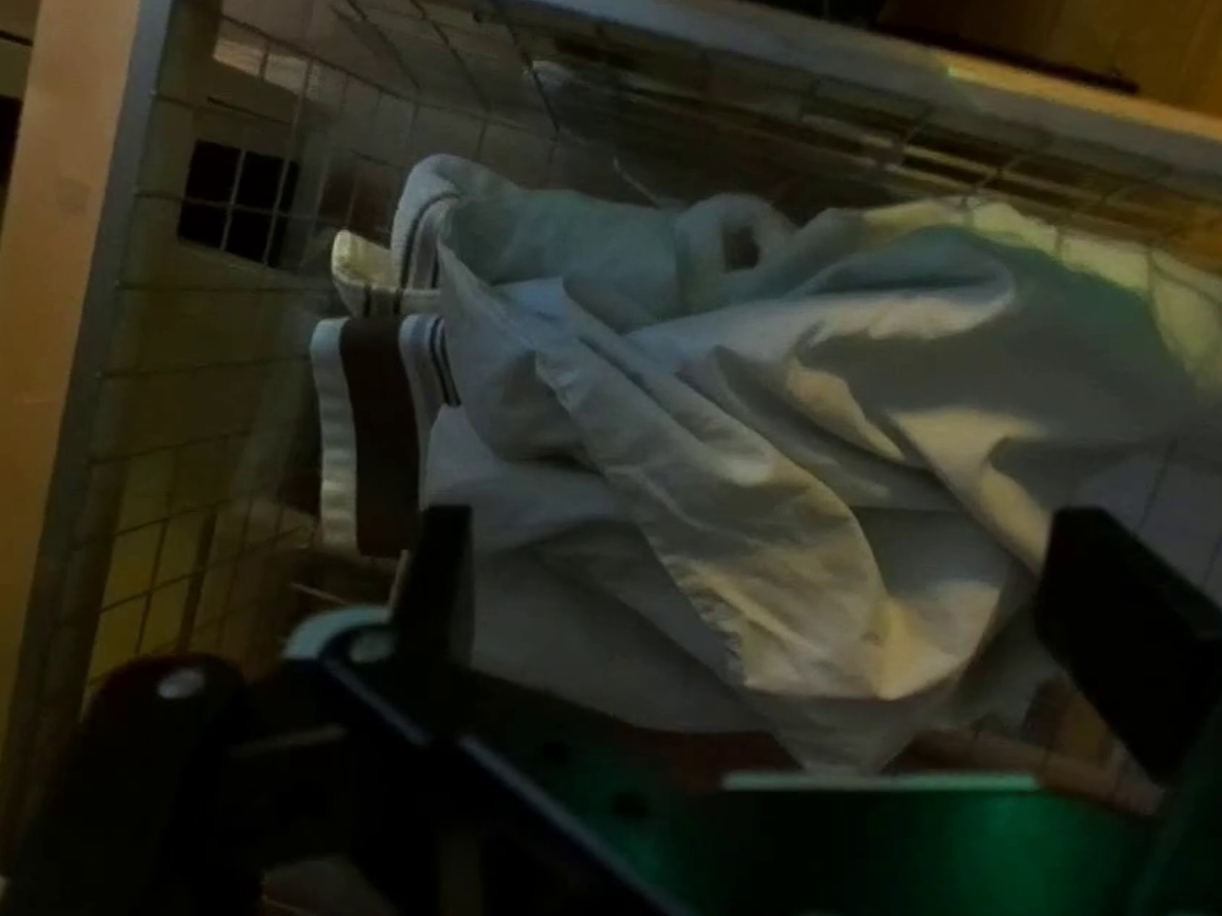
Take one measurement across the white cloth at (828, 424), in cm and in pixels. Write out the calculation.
Physical span ≈ 22.4 cm
Edge pixels: (801, 757), (846, 211)
Span in the image = sqrt((846 - 801)^2 + (757 - 211)^2) = 548 px
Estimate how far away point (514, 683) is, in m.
0.530
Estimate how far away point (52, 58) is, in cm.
34.7
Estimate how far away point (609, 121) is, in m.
0.495
